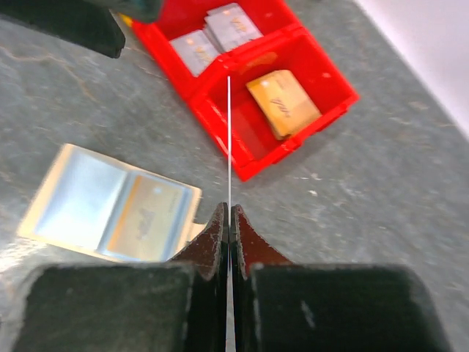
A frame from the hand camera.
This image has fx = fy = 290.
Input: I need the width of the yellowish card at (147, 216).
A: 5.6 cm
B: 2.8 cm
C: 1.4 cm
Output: A
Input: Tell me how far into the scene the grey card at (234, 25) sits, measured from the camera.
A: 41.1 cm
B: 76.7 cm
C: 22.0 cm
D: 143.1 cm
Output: A
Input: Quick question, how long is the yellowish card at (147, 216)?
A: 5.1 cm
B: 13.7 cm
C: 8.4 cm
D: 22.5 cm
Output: C
